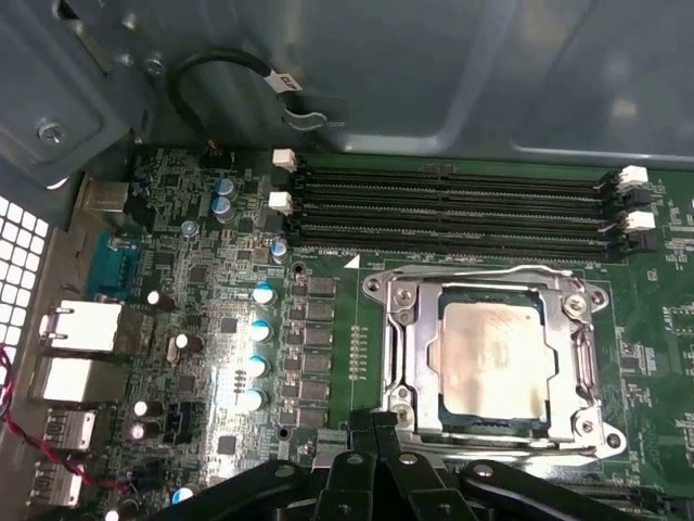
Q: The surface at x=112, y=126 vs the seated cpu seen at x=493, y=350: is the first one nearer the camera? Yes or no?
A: Yes.
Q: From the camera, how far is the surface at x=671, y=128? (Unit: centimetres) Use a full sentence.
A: Seen from the camera, the surface at x=671, y=128 lies at a depth of 17.2 centimetres.
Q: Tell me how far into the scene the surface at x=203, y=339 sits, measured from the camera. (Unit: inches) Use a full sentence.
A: The surface at x=203, y=339 lies at roughly 6.9 inches from the camera.
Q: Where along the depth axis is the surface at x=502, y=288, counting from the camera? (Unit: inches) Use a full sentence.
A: Seen from the camera, the surface at x=502, y=288 lies at a depth of 6.9 inches.
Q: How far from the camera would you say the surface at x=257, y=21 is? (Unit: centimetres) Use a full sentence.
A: In this image, the depth of the surface at x=257, y=21 is roughly 13.6 centimetres.
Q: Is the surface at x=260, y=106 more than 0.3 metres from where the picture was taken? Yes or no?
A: No.
